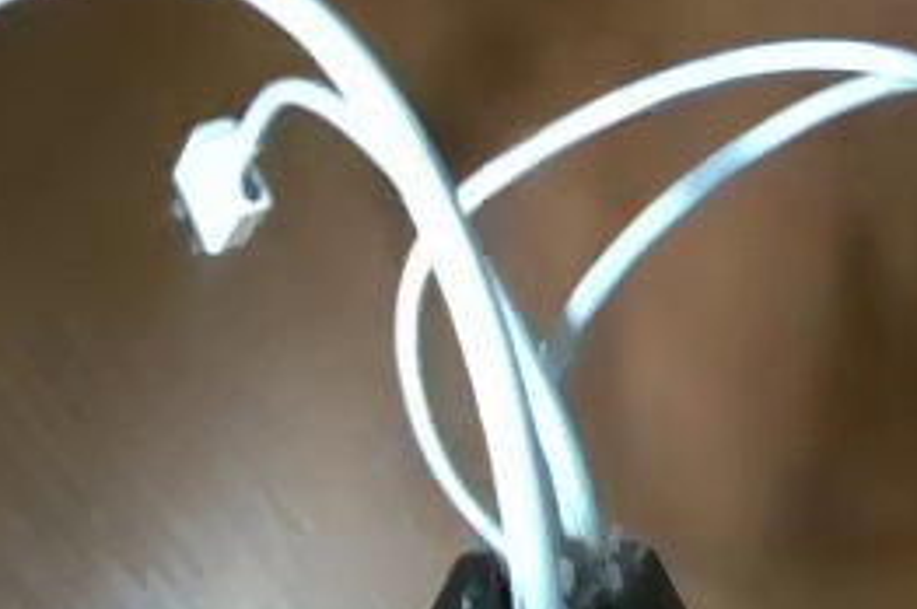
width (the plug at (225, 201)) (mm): 18
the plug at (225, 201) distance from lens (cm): 22
